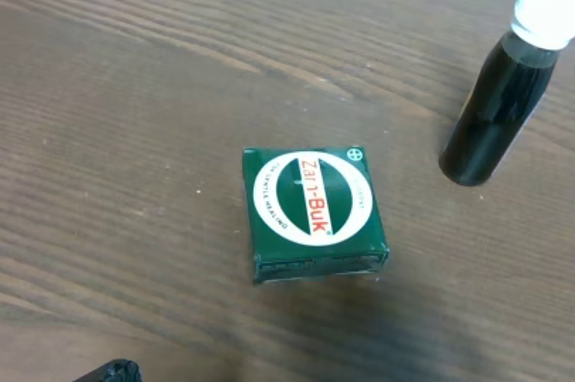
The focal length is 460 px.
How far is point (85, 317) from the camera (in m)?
0.194
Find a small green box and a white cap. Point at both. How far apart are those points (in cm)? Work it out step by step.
Small green box: at (316, 231), depth ≈ 20.6 cm
White cap: at (555, 0), depth ≈ 19.4 cm
Difference in the image plane ≈ 14.2 cm
Depth difference = 20.6 - 19.4 = 1.2 cm
Distance = √(difference in the image plane² + depth difference²) = √(14.2² + 1.2²) = 14.3 cm
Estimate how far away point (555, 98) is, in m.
0.337
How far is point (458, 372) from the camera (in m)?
0.208
